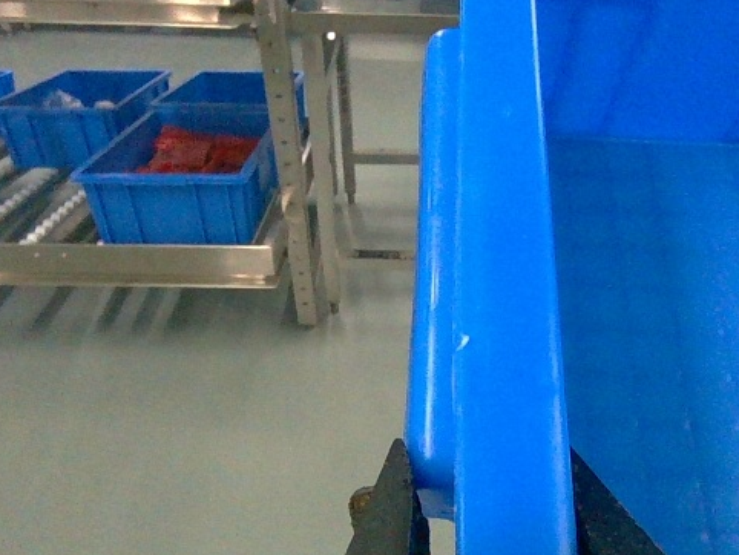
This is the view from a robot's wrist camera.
the point at column 643, row 266 z distance from camera (metres) = 0.27
the point at column 713, row 449 z-depth (metres) = 0.23
estimated depth of the point at column 554, row 518 (metres) = 0.07
